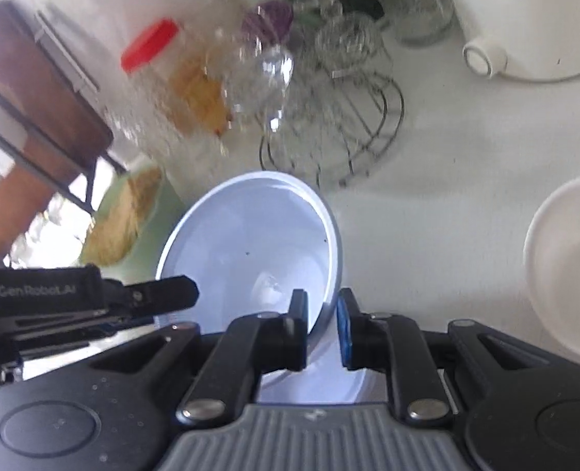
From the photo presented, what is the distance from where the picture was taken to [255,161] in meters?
0.436

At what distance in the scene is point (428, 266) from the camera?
27.2 centimetres

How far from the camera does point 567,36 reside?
0.226 m

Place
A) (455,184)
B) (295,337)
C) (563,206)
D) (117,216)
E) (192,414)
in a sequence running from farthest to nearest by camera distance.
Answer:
(117,216), (455,184), (563,206), (295,337), (192,414)

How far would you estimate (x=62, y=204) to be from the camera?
503 mm

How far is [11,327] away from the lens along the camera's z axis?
114mm

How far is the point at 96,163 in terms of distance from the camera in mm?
527

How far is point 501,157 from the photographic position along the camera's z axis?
27.7cm

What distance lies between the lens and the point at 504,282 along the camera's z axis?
23.5cm

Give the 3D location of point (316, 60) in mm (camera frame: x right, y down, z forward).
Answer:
(24, -172, 347)

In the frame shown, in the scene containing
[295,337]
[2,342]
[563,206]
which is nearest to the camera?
[295,337]

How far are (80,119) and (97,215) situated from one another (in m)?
0.141

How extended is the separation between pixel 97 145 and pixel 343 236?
0.389 m

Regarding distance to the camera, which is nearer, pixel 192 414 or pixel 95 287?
pixel 192 414

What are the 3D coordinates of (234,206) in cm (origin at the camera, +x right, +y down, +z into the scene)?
(-2.9, -1.5, 19.7)

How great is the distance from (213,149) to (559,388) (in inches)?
17.54

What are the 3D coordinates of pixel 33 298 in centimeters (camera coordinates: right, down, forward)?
(-9.9, 2.6, 12.2)

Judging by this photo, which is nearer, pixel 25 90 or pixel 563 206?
pixel 563 206

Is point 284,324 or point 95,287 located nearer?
point 284,324

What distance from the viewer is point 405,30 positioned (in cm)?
38.5

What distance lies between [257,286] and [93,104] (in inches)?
17.11

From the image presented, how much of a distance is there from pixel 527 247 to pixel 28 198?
2.113ft

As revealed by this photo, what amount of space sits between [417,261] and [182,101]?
1.032 ft
